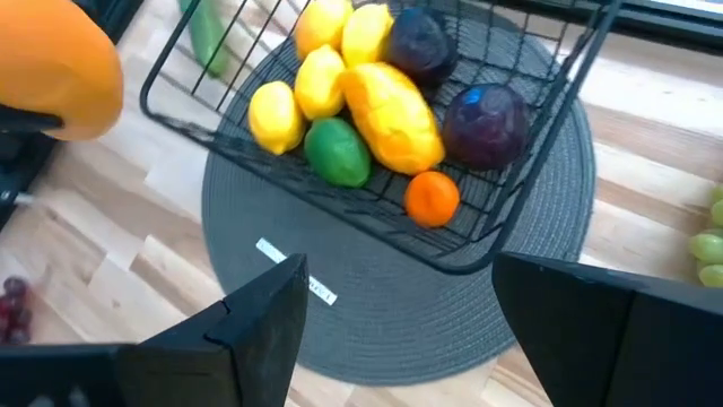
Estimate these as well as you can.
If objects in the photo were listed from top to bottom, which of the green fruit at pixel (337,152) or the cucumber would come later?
The green fruit

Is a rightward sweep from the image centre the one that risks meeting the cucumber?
No

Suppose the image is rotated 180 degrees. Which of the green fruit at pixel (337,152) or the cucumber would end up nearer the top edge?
The green fruit

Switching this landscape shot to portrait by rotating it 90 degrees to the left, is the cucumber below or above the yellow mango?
Below

